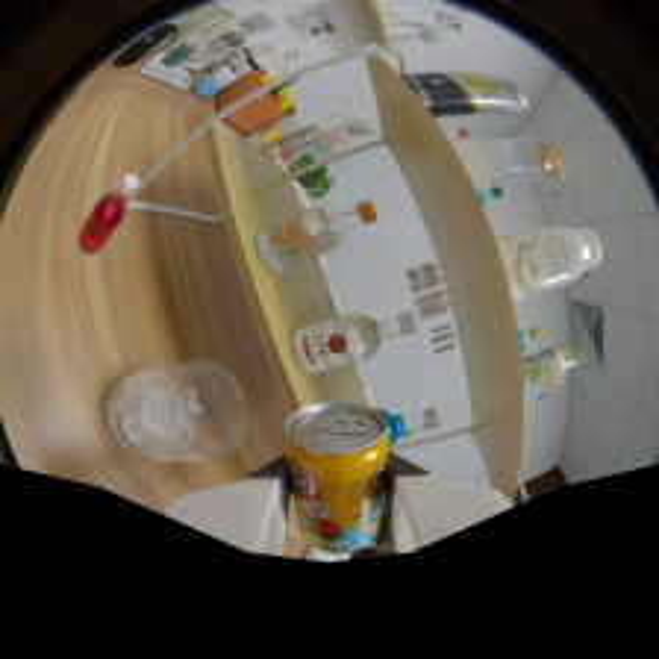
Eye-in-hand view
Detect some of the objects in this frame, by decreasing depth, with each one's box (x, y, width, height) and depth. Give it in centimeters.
green plant: [288, 153, 47, 47]; 120.9 cm
wooden shelf: [215, 127, 150, 279]; 22.1 cm
clear cup with ice: [106, 359, 141, 103]; 18.2 cm
clear glass liquor bottle: [256, 200, 121, 74]; 17.9 cm
wooden shelf: [368, 56, 156, 444]; 17.3 cm

